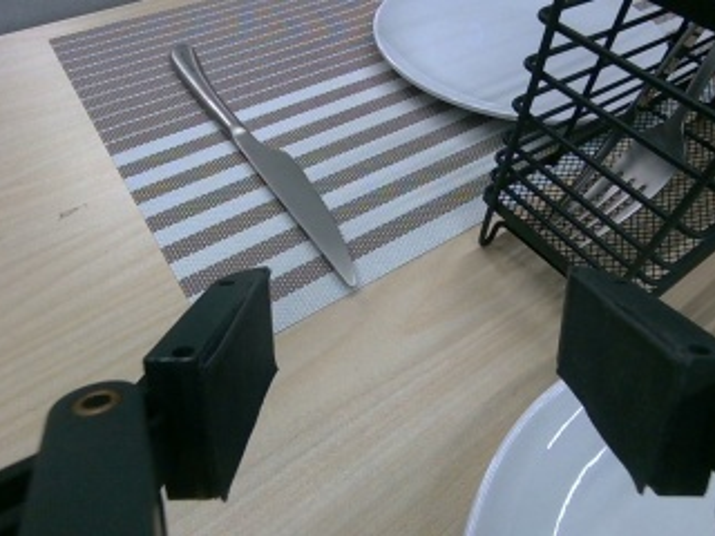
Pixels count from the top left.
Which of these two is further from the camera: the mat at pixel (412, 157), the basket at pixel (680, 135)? The mat is further away.
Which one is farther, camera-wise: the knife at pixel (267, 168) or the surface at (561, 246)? That's the knife at pixel (267, 168).
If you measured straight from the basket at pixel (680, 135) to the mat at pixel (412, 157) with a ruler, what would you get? approx 131 millimeters
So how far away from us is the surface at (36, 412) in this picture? The camera is 187 millimeters from the surface at (36, 412).
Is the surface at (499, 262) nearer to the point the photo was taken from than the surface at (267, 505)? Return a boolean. False
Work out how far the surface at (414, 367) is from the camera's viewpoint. Estimated at 196 millimeters.
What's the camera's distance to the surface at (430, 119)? Roughly 294 millimeters.
